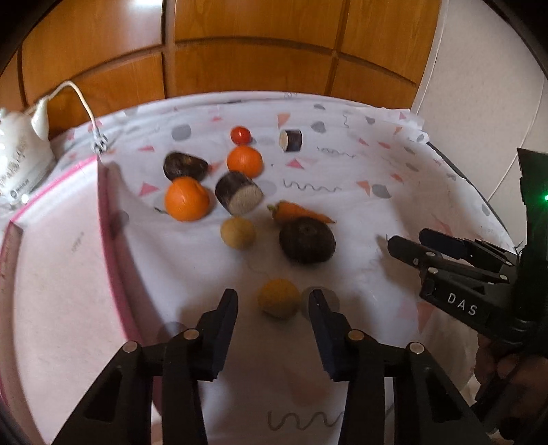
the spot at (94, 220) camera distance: 16 cm.
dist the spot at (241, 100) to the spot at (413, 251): 43 cm.
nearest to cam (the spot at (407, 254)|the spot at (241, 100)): The spot at (407, 254).
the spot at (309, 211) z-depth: 19 cm.
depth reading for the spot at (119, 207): 17 cm.
